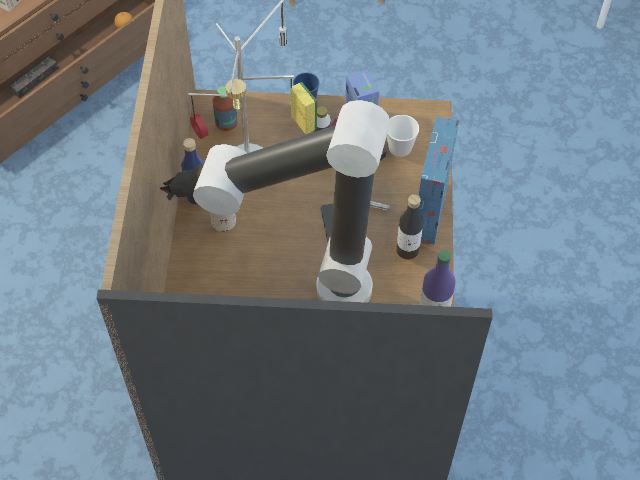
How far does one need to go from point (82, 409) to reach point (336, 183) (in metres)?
1.629

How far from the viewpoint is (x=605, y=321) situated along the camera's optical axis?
3810 millimetres

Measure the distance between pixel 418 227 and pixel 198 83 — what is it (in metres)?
1.893

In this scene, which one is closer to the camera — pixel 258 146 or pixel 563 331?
pixel 258 146

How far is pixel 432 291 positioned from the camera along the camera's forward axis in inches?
102.20

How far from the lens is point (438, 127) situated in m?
2.751

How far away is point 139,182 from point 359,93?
2.575 ft

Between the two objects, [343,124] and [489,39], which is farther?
[489,39]

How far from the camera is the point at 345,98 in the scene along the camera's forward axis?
307.4 cm

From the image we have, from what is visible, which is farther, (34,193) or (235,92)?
(34,193)

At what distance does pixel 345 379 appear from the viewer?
94.06 inches

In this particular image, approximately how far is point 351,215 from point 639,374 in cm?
168.4

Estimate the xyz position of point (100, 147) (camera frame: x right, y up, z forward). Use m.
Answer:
(-0.844, 0.355, 4.215)

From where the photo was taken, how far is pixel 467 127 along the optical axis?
4.274 m

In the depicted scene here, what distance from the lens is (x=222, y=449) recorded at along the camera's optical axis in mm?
2768

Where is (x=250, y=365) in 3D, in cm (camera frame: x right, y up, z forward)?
(-14.9, -27.0, 235.7)

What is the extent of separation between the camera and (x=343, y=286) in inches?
105.60
